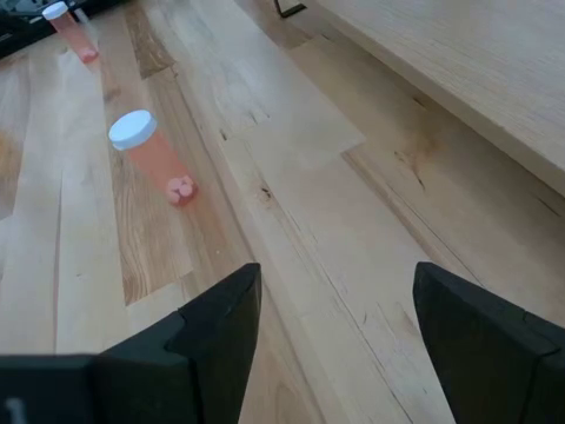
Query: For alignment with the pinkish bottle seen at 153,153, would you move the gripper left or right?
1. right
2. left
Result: 2
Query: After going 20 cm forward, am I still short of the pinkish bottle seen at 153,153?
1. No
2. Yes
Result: 1
